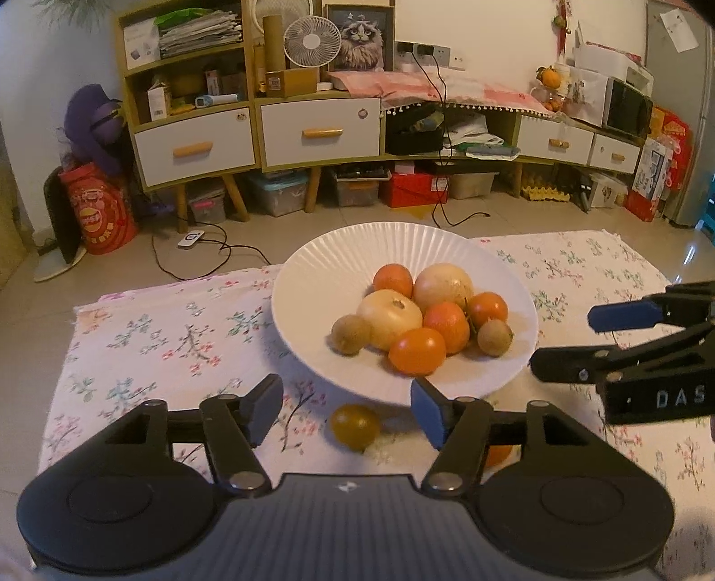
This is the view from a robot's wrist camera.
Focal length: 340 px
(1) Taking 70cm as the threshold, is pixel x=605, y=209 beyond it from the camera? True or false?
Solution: True
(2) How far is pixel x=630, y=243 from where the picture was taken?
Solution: 110.2cm
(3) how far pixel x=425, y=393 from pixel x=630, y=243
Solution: 155.4cm
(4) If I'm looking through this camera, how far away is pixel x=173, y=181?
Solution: 88.8cm
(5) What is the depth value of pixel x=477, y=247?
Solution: 31.4cm
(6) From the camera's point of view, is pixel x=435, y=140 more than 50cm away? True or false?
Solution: True
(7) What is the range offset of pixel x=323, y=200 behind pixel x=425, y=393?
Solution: 106.0cm
